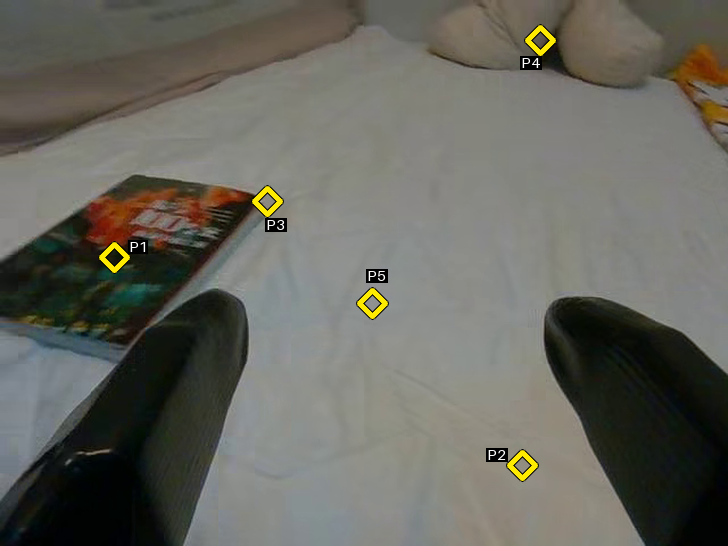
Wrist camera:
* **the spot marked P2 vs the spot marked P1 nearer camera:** The spot marked P2.
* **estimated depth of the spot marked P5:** 36.2 cm.
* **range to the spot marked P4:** 100.2 cm.
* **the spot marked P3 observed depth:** 46.8 cm.
